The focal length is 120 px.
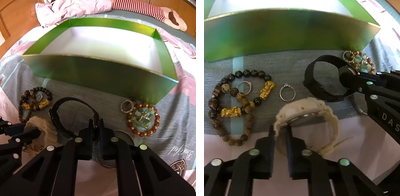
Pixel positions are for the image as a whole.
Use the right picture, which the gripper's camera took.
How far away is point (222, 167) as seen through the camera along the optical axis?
55 mm

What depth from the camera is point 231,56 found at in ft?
0.461

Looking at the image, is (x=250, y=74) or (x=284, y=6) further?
(x=284, y=6)

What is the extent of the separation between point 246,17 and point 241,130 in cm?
12.0

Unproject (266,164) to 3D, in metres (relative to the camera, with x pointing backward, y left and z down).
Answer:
(-0.068, 0.021, 0.043)

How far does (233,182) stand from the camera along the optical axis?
1.81 inches

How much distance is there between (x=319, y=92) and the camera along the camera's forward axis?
5.30 inches

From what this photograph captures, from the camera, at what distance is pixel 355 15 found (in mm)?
197

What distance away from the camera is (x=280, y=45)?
0.506ft

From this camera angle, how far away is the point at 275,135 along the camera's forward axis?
0.106 m

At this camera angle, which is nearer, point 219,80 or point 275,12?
point 275,12

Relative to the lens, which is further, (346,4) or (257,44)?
(346,4)

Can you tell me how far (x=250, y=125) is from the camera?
12.3 cm

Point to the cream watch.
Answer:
[307, 122]

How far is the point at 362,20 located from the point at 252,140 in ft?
0.691

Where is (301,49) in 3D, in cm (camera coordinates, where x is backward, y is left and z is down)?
(-17.4, -0.1, -7.2)

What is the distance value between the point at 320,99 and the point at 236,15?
13.0cm

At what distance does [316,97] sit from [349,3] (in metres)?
0.226
